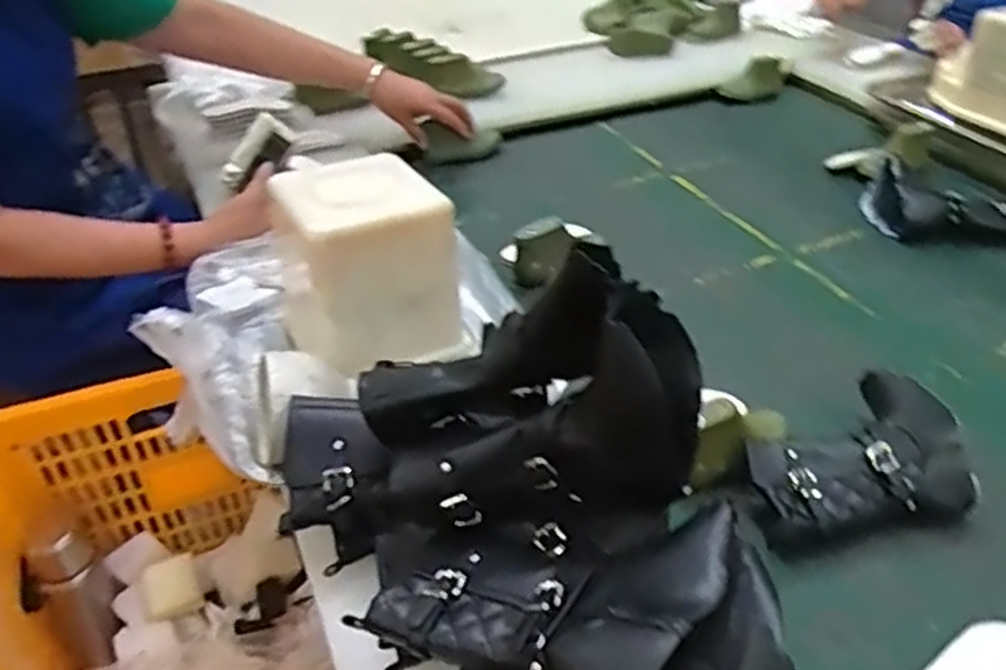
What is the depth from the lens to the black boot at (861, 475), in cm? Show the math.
Edges: (745, 485), (962, 438)
Actual size across the view ≈ 19.4 cm
Apparent size = sqrt((962 - 745)^2 + (485 - 438)^2) = 222 px
Focal length ≈ 810 px
Depth = focal length * actual size / apparent size = 810 * 19.4 / 222 = 70.8 cm
